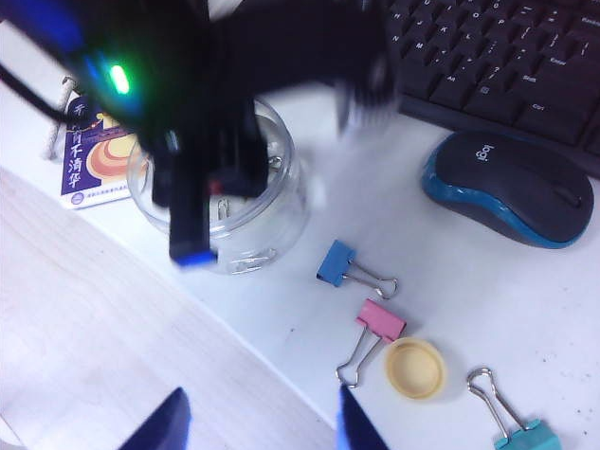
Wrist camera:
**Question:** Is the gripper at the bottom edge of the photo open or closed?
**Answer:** The gripper is open, with a wide gap between its two fingertips.

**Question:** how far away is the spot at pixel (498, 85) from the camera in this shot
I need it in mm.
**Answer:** 288

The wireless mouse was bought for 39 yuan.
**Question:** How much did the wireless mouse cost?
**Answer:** The wireless mouse cost 39 yuan.

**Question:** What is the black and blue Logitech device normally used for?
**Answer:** Moving a computer's cursor

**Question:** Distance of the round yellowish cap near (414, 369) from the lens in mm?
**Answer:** 235

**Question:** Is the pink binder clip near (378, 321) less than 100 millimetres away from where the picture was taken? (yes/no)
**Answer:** No

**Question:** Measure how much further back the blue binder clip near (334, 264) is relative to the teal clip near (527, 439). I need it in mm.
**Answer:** 58

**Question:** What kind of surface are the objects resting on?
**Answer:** They are resting on a white desk or tabletop.

